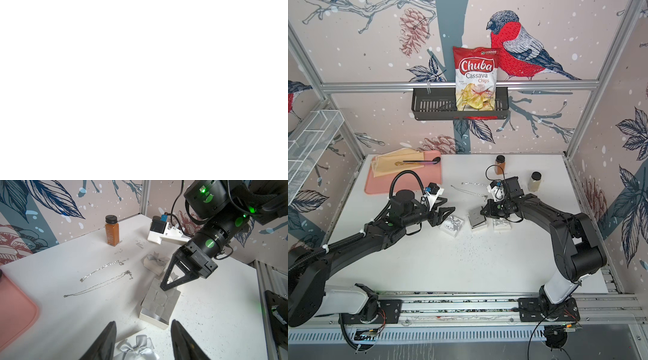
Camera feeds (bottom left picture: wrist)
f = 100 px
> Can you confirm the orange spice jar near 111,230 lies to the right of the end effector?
No
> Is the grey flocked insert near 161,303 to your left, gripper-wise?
No
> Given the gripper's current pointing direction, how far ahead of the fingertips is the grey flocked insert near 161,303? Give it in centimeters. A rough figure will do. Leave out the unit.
10
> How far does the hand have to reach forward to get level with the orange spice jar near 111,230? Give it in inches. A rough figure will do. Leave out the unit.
14
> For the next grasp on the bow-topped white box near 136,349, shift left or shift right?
left
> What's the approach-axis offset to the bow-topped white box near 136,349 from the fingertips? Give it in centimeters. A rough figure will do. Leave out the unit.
4
